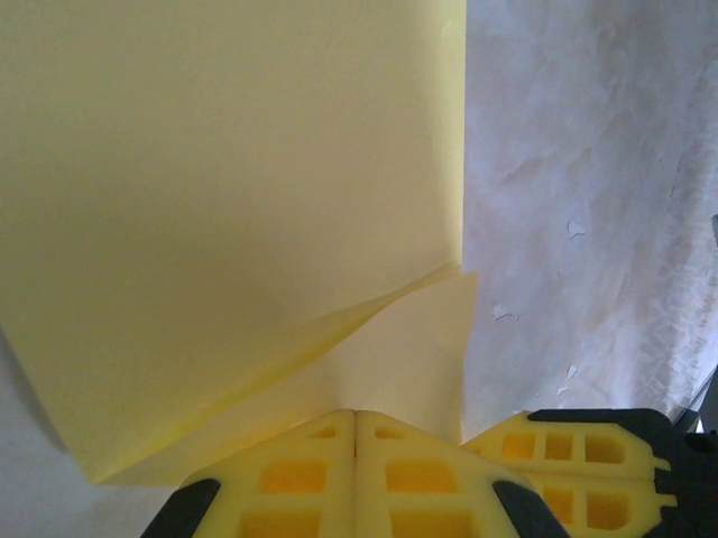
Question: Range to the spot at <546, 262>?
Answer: about 16.3 centimetres

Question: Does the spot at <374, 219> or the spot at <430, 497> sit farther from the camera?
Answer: the spot at <374, 219>

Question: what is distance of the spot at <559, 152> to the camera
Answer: about 15.1 centimetres

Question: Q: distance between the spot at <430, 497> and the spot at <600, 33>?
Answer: about 16.3 centimetres

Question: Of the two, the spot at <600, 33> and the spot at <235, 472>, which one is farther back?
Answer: the spot at <600, 33>

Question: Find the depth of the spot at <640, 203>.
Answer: about 21.1 centimetres

